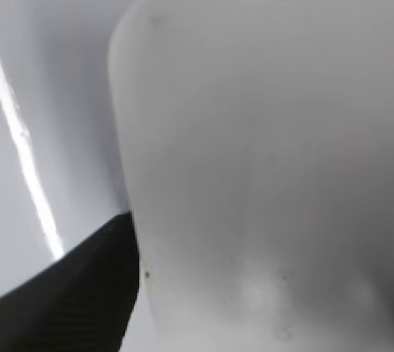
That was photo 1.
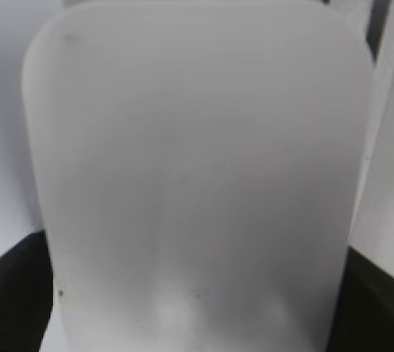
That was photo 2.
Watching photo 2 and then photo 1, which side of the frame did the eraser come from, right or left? left
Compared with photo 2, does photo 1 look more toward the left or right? left
